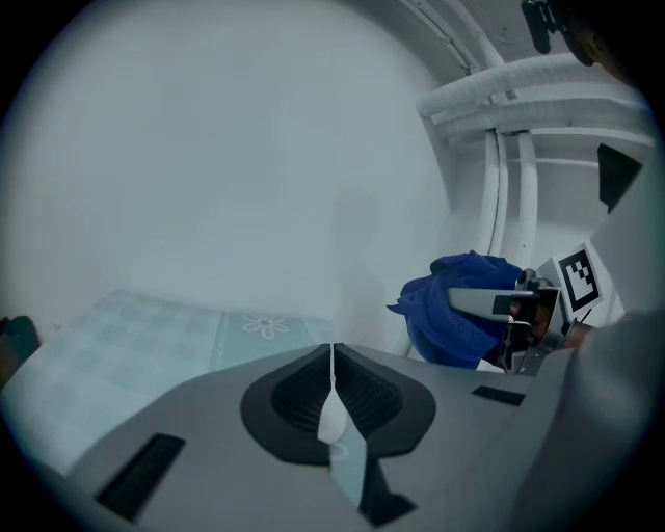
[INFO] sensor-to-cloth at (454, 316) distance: 13.7 centimetres.
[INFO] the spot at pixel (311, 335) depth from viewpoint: 47.8 centimetres.
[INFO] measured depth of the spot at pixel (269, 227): 45.5 centimetres.
